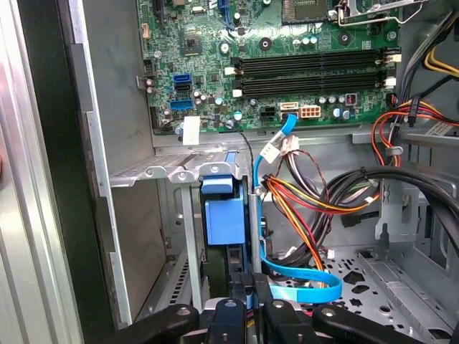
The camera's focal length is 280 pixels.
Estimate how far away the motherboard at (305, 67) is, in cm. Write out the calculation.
Physical span ~ 23.6 cm
Endpoints: (145, 67), (394, 67)
Span in pixels = 394 - 145 = 249 px
Distance = focal length * physical span / span in pixels = 280 * 23.6 / 249 = 26.5 cm
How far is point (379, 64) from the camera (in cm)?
26.5
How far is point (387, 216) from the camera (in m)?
0.257
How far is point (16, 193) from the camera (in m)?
0.333
